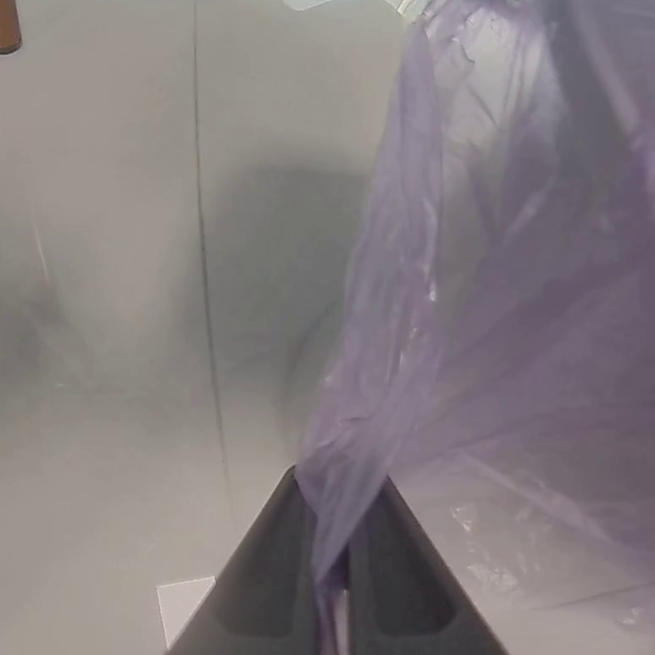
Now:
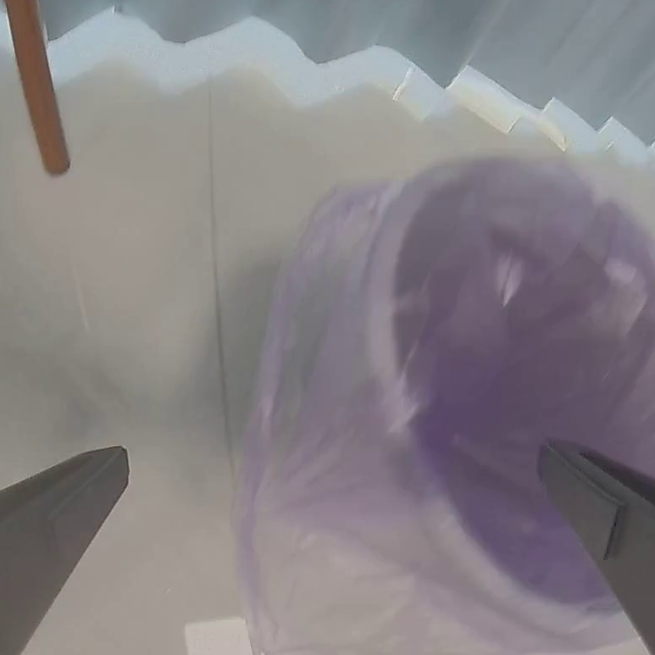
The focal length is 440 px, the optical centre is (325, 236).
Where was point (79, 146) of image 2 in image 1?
[34, 25]
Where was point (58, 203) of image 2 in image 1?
[6, 89]
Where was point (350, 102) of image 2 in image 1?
[353, 8]
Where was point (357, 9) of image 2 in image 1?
out of view
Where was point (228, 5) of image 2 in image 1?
out of view
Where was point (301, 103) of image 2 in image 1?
[299, 3]
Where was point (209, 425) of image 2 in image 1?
[193, 363]
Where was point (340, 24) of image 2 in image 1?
out of view
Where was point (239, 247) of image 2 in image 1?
[229, 146]
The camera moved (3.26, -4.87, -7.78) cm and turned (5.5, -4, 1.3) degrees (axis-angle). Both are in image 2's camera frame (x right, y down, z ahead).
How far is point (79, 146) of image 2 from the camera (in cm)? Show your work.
Same point in image 1: (34, 25)
Lens distortion: too large to triangulate
Depth ≈ 44.3 cm
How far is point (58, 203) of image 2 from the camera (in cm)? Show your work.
Same point in image 1: (6, 89)
Lens distortion: too large to triangulate
Depth ≈ 39.8 cm
